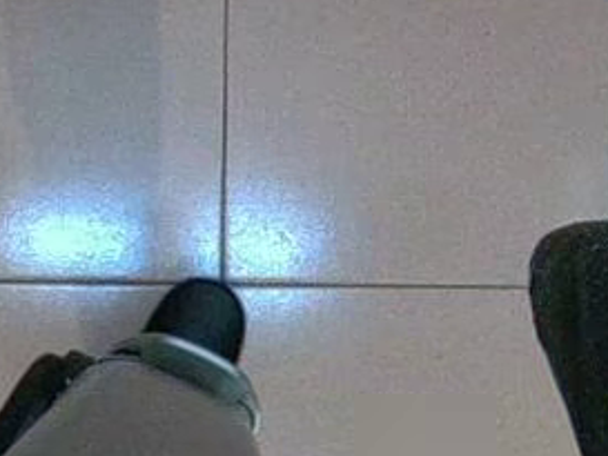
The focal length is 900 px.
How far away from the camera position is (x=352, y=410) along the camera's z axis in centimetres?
65.7

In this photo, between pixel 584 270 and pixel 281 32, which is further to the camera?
pixel 281 32

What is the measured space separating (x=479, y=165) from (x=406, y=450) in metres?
0.213

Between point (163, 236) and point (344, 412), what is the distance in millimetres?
182

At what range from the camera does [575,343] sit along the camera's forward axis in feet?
0.313

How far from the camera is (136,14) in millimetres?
622

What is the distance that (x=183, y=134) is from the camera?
0.630 meters

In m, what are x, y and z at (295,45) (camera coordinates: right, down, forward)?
(-0.007, -0.131, 0.641)

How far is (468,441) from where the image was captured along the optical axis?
2.190ft

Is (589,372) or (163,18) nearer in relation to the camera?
(589,372)

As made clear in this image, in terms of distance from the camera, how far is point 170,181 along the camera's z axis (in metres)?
0.629

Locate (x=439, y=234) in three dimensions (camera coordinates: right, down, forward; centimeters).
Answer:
(9.7, 0.4, 66.0)

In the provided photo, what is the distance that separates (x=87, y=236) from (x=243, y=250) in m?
0.111

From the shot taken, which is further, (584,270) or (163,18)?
(163,18)

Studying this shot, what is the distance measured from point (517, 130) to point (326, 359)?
217 mm

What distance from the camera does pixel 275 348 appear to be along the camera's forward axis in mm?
647

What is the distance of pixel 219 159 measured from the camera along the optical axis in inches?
24.99

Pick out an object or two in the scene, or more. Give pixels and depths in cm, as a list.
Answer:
- glossy floor [435, 61]: 65.7 cm
